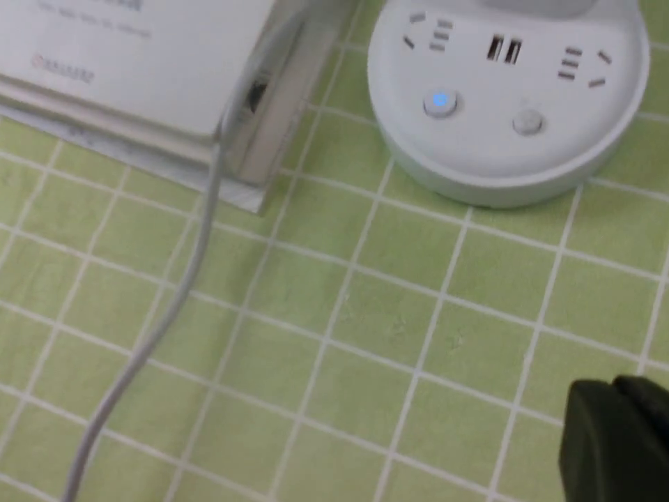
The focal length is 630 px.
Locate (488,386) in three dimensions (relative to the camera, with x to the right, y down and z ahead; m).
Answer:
(0.073, 0.064, 0.296)

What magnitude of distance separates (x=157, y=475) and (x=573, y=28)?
29.6 centimetres

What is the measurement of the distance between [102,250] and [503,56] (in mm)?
234

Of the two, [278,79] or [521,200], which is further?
[278,79]

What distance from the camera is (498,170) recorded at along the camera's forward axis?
0.294m

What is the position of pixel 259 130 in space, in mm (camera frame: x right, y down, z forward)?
(-41, -66, 347)

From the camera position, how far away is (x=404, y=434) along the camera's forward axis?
11.68 inches

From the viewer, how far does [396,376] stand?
305 millimetres

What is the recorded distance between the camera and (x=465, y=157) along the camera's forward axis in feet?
0.976

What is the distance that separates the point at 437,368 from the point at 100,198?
209 mm

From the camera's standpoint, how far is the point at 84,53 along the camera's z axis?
0.342m

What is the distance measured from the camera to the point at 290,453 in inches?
11.94

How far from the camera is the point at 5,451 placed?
32.9cm

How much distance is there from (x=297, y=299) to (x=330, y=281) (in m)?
0.019

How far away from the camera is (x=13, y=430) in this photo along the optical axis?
1.086 feet

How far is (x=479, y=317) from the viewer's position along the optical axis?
30.6 cm

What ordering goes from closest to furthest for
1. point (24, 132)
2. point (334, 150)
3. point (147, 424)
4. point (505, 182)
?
point (505, 182)
point (147, 424)
point (334, 150)
point (24, 132)

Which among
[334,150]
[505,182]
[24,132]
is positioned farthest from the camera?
[24,132]

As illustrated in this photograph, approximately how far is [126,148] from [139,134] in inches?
1.33

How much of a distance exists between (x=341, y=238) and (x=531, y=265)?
0.097 meters

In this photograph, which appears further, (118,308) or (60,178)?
(60,178)

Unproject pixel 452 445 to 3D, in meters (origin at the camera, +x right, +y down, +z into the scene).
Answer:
(0.055, 0.091, 0.291)

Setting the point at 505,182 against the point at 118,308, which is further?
the point at 118,308
